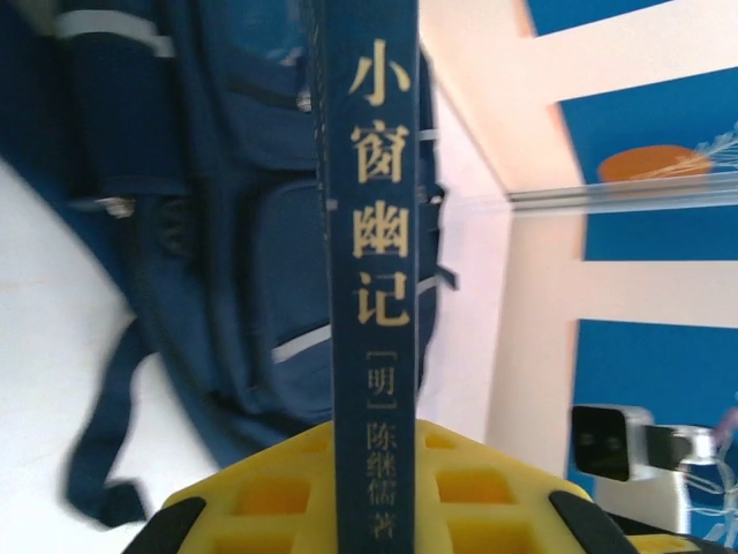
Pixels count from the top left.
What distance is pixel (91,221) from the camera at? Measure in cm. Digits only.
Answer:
23.4
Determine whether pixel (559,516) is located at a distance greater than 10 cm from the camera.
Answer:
Nope.
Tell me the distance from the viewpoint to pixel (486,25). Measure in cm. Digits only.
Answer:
54.4
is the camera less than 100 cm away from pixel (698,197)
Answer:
Yep.
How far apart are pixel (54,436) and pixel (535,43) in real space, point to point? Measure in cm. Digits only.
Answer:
61.6
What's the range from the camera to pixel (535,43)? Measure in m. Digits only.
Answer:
0.557
